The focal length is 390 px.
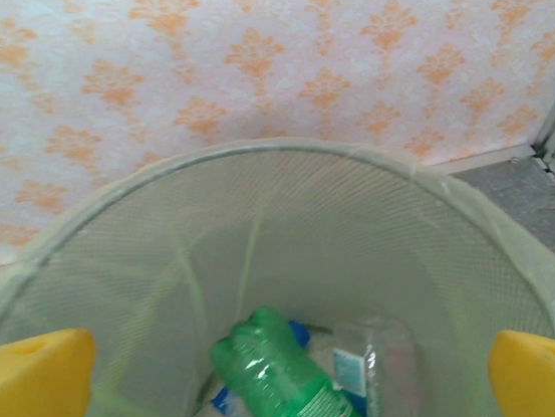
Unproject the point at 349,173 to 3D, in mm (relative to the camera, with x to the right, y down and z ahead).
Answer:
(43, -21, 229)

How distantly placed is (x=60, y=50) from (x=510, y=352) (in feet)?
1.322

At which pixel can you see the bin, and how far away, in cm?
(268, 180), 25.0 cm

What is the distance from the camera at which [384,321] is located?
308 millimetres

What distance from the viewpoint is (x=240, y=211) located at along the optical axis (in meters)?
0.270

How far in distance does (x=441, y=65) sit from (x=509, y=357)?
1.433ft

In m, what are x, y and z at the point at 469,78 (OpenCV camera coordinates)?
(0.237, -0.160, 0.471)

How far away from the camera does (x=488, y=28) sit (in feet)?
1.374

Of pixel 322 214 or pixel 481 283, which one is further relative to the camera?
pixel 322 214

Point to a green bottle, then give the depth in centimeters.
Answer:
(291,390), 26.1 centimeters

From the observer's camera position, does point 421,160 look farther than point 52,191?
Yes

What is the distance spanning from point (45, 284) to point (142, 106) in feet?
0.847

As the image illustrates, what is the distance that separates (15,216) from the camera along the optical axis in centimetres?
50.4

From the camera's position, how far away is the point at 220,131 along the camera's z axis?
46.1cm

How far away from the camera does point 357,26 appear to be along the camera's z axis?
0.390 metres

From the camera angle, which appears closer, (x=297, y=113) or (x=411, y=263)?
(x=411, y=263)

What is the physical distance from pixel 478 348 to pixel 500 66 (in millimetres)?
385

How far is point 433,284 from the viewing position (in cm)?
24.3

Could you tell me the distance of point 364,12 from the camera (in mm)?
378
